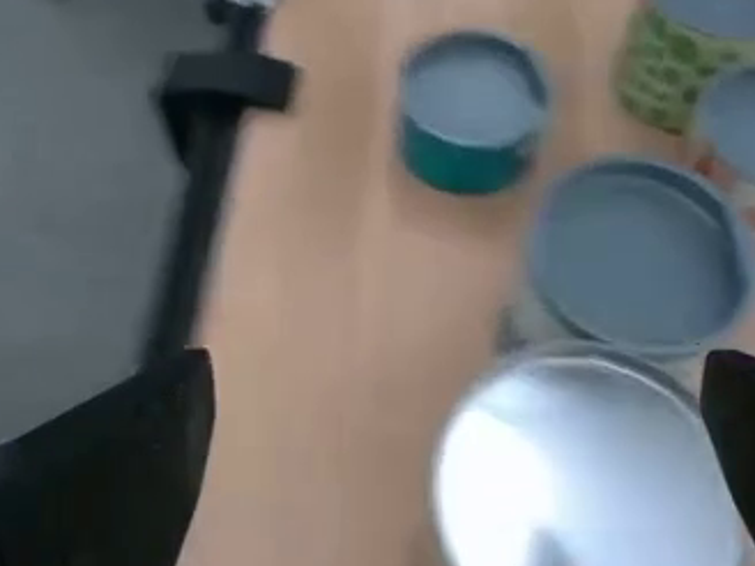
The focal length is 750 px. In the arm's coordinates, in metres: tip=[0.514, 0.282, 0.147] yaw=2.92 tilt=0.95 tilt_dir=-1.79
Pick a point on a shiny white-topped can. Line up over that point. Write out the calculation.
Shiny white-topped can: pixel (590, 498)
Going straight down, the gripper lands at: (451, 492)
Gap right in the image ≈ 0.029 m
Gap up in the image ≈ -0.002 m
Image right, in the arm's axes = (cos(yaw), sin(yaw)) = (cos(2.92), sin(2.92)) = (-0.976, 0.220)
Image up, in the arm's axes = (-sin(yaw), cos(yaw)) = (-0.220, -0.976)
Move = gap right × image right + gap up × image up = 0.029 × (-0.976, 0.220) + (-0.002) × (-0.220, -0.976) = (-0.028, 0.008) m
Target = tip + move = (0.514, 0.282) + (-0.028, 0.008) = (0.486, 0.290) m
Distance to move = √((-0.028)² + 0.008²) = 0.029 m
Lined up to begin with (within 0.02 m)? 0.029 ≥ 0.02, so no
